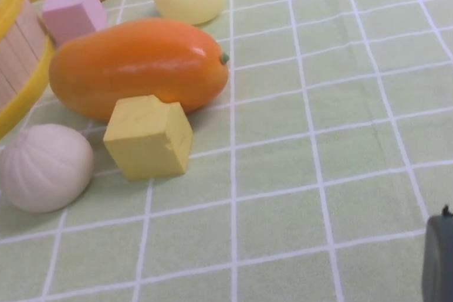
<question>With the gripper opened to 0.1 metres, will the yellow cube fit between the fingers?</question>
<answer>yep</answer>
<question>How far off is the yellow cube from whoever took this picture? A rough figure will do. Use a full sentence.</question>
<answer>Looking through the camera, the yellow cube is about 0.30 metres away.</answer>
